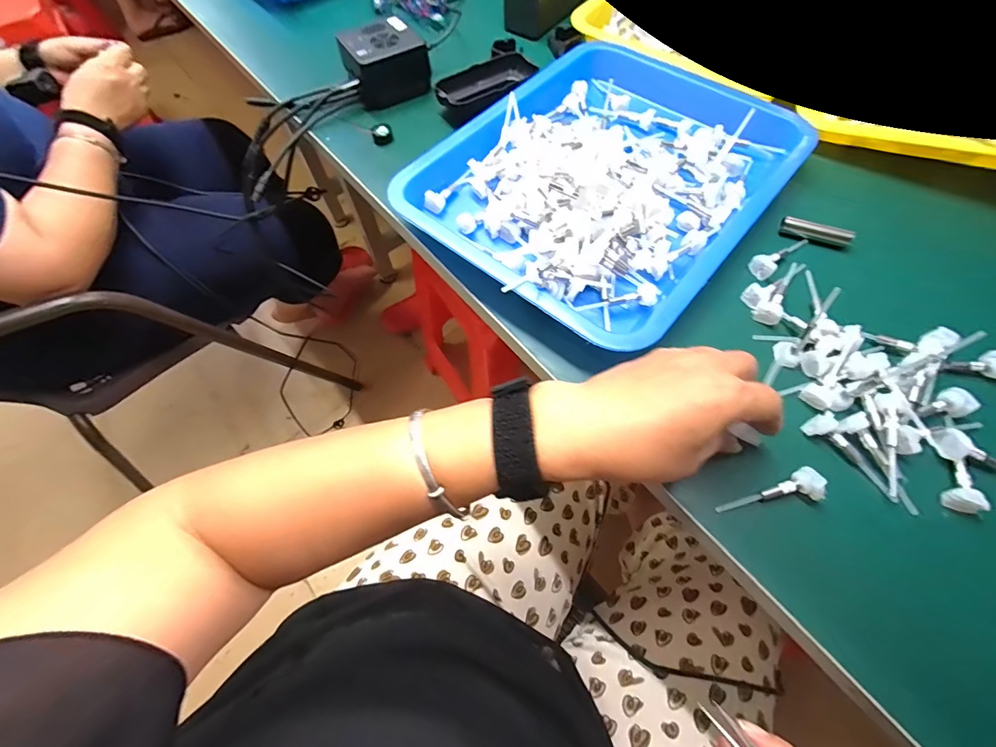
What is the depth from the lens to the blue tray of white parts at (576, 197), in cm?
38.1
